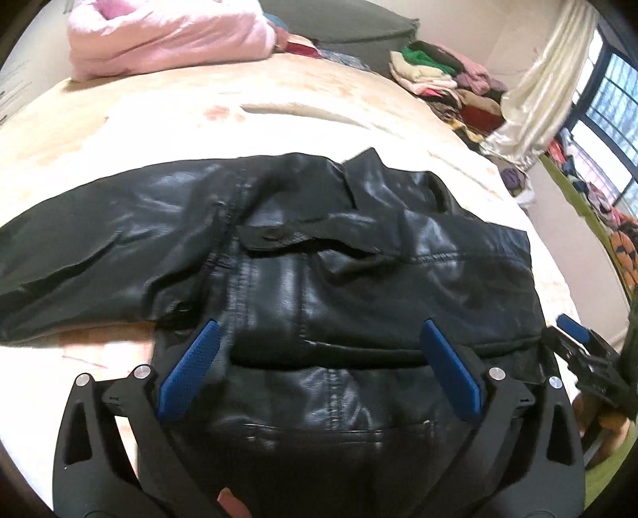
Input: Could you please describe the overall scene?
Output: A shiny black jacket is spread out on a bed with a pale, patterned cover, and black gripper jaws with blue pads are in the foreground. A pink bundle of fabric and a stack of folded clothes lie toward the far side of the bed. A pale curtain hangs beside a window on the right, with more fabric items near it.
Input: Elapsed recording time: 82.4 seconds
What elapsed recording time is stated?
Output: The stated elapsed recording time is 82.4 seconds.
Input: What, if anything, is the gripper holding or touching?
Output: Possibly the black garment; contact is unclear.
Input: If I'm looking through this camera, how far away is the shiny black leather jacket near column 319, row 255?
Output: Approximately 169 mm.
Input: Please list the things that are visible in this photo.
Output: The photo shows a bed, a black jacket, a pink bundle of fabric, a stack of folded clothes, a pale curtain, a window and black gripper parts with blue pads.
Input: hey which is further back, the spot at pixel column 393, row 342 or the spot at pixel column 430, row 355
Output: The spot at pixel column 393, row 342 is farther.
